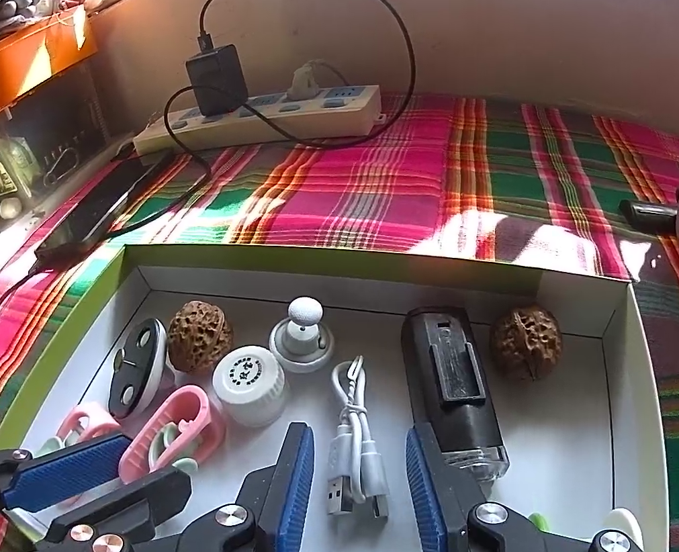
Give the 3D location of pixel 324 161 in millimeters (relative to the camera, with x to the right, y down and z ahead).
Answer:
(-12, -89, 311)

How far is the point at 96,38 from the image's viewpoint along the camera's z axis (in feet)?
1.407

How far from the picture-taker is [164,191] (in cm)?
33.1

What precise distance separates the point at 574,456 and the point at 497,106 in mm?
350

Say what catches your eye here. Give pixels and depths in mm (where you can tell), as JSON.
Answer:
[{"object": "white knobbed holder", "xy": [302, 336], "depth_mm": 155}, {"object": "white round cap", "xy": [248, 384], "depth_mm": 144}, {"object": "coiled white USB cable", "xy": [356, 446]}]

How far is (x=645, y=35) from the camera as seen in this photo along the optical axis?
0.276 m

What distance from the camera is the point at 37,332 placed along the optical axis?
0.222 metres

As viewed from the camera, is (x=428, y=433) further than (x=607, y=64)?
No

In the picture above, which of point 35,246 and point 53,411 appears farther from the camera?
point 35,246

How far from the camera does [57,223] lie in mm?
310

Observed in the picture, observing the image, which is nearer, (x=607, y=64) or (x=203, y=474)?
(x=203, y=474)

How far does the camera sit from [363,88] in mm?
366

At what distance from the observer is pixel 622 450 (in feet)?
0.357

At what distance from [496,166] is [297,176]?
0.471 feet

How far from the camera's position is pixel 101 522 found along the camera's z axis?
0.089 metres

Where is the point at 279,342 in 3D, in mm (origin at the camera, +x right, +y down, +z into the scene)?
(-24, 26, 160)

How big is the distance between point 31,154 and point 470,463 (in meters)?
0.546

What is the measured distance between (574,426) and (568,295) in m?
0.051
